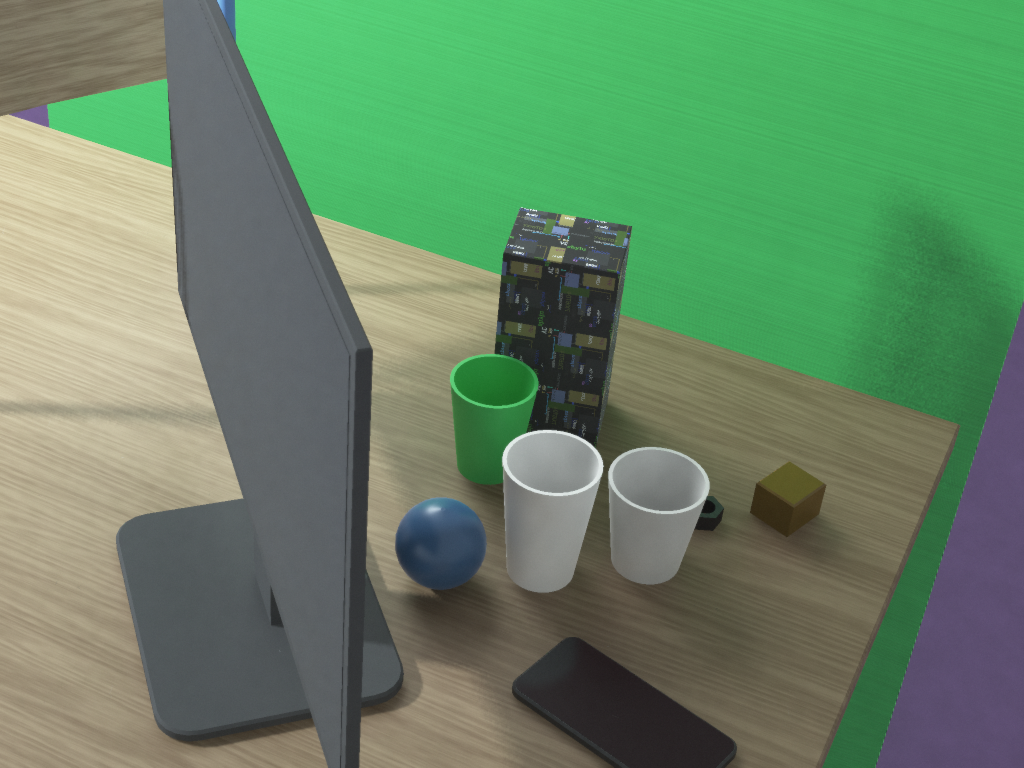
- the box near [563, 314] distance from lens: 4.3 ft.
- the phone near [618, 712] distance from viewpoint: 3.8 ft.
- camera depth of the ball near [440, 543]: 3.9 ft.
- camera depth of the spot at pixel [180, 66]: 3.8 ft.
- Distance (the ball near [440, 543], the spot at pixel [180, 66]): 1.2 ft.
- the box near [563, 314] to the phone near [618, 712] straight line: 1.0 ft.
